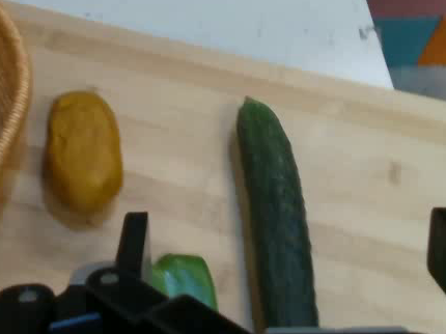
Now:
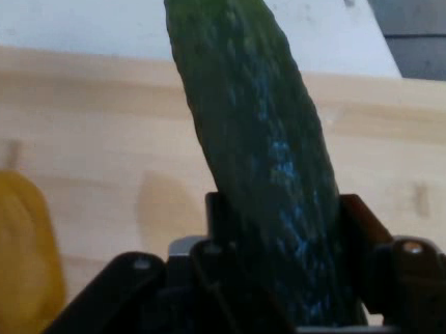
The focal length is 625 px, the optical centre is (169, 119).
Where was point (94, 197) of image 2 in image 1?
[148, 134]
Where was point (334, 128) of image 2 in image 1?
[336, 115]
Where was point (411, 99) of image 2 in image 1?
[398, 105]
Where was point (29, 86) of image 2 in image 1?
[109, 51]
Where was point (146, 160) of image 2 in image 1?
[191, 115]
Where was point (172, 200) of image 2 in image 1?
[206, 146]
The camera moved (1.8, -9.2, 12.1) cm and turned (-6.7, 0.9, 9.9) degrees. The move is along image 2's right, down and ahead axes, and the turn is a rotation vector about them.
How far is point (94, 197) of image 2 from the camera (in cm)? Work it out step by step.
Same point in image 1: (148, 134)
Lens distortion: small
With the camera's turn undone = (148, 134) rotated by (6.7, -0.9, -9.9) degrees = (135, 65)
Shift in y = 65 - 197 = -132 px
Pixels from centre = 65 - 119 = -54 px
Depth = (focal length × move down - pixels from centre × move ahead) / shift = (625 × (-9.2) - (-54) × 12.1) / (-132) = (-5750 - (-653.4)) / (-132) = -5096.6 / (-132) = 38.6 cm
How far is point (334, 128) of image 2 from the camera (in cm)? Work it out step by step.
Same point in image 1: (336, 115)
Lens distortion: small
With the camera's turn undone = (336, 115) rotated by (6.7, -0.9, -9.9) degrees = (318, 14)
Shift in y = 14 - 128 = -114 px
Pixels from centre = 14 - 119 = -105 px
Depth = (focal length × move down - pixels from centre × move ahead) / shift = (625 × (-9.2) - (-105) × 12.1) / (-114) = (-5750 - (-1270.5)) / (-114) = -4479.5 / (-114) = 39.3 cm
